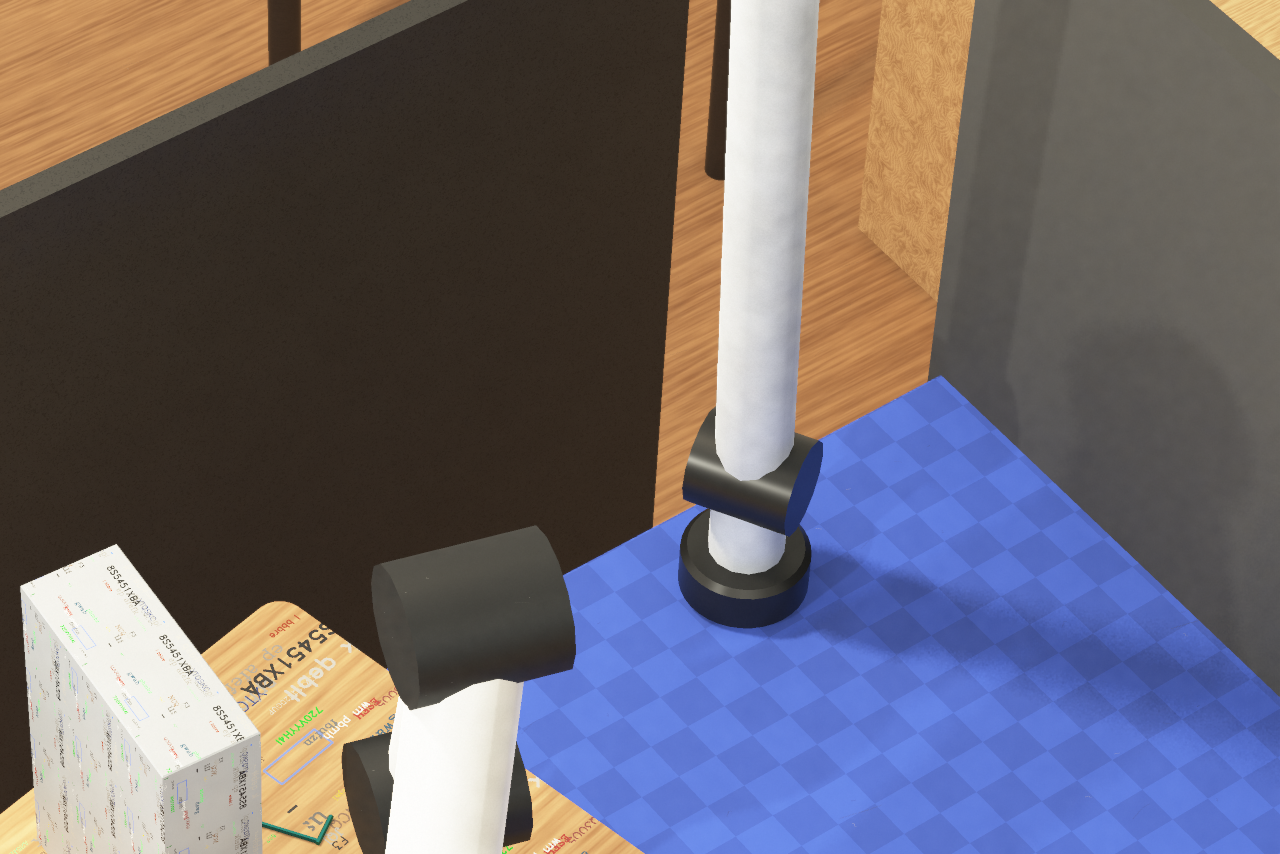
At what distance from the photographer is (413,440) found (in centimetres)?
350.1

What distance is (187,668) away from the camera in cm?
278.5

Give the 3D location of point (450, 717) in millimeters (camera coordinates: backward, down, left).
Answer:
(-2650, 150, 98)

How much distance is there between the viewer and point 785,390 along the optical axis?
2.99 m

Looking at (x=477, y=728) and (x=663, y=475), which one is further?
(x=663, y=475)

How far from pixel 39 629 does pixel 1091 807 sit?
2.126 feet

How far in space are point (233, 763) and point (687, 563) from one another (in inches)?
17.40

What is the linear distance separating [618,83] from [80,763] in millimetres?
741

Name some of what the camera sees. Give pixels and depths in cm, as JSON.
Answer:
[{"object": "hex key", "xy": [300, 835], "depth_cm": 299.4}]

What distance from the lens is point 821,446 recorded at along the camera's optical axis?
121.00 inches

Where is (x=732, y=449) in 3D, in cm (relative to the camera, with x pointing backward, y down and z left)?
(-302.7, 1.3, -5.5)

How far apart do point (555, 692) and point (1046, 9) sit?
1.655 feet

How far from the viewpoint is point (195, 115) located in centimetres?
315.0

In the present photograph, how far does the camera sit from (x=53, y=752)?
2889mm

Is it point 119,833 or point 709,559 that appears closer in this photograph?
point 119,833

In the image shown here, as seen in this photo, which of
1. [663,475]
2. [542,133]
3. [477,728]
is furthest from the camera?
[663,475]

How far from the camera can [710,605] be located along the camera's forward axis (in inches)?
122.52

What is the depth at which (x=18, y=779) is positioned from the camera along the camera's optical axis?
346.2 cm
